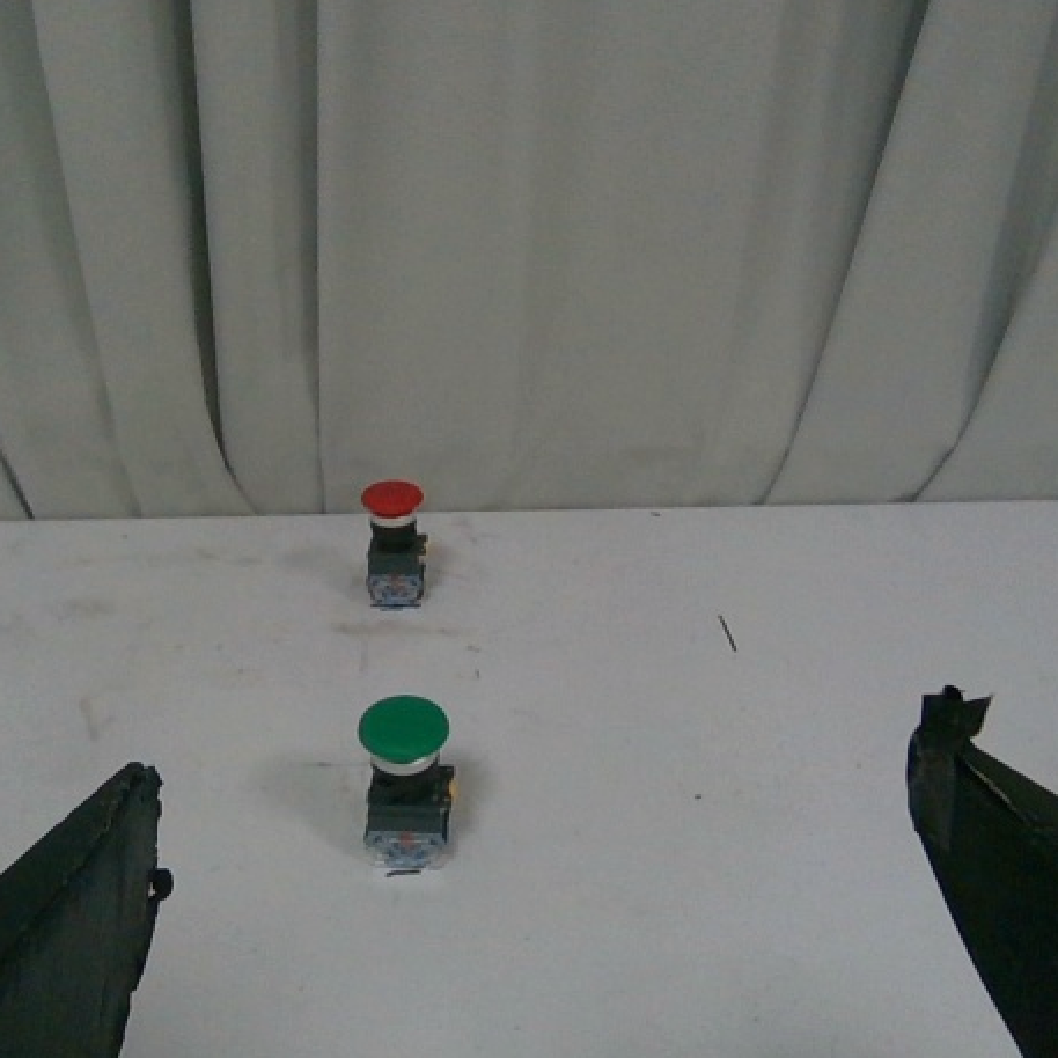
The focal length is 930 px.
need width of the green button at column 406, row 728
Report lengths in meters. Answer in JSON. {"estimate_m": 0.037}
